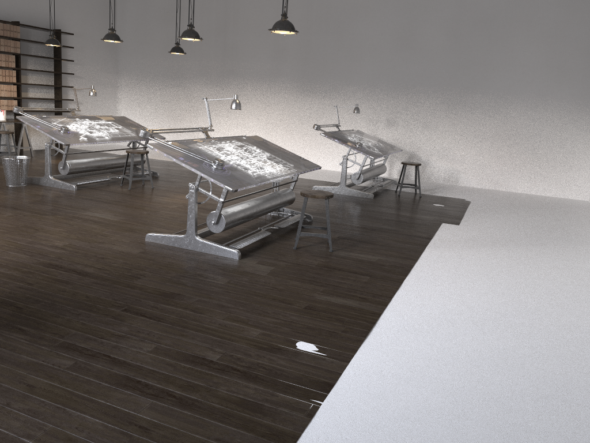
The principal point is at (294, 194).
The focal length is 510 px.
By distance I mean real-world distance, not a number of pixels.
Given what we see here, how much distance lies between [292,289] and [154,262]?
1.20m

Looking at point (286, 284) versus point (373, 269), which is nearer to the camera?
point (286, 284)

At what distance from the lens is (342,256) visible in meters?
4.62

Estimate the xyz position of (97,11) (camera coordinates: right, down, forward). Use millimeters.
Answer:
(-4505, -4160, 11614)

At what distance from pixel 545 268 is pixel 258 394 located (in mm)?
3392

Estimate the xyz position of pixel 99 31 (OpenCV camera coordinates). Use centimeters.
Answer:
(-451, -376, 1176)

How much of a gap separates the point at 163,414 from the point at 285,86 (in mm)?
9172

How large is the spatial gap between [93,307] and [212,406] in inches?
51.4

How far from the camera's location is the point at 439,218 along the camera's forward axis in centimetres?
657

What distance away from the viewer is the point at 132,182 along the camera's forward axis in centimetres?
761

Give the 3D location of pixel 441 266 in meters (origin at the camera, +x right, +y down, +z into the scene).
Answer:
(1.30, 0.64, 4.53)

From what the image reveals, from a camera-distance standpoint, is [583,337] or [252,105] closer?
[583,337]

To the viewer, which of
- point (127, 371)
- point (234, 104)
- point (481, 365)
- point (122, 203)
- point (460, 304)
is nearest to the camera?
point (127, 371)

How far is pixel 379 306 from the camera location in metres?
3.52

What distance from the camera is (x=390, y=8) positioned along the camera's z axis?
9.70 m

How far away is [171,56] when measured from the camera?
463 inches

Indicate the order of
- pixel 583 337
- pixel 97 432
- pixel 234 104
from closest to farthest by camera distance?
pixel 97 432, pixel 583 337, pixel 234 104

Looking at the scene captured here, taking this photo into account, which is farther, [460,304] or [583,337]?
[460,304]

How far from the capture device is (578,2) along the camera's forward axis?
851 centimetres

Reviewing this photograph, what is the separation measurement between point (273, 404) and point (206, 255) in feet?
7.33

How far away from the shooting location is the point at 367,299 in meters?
3.63

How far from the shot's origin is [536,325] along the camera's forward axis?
11.1ft

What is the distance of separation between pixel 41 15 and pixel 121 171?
4305 millimetres
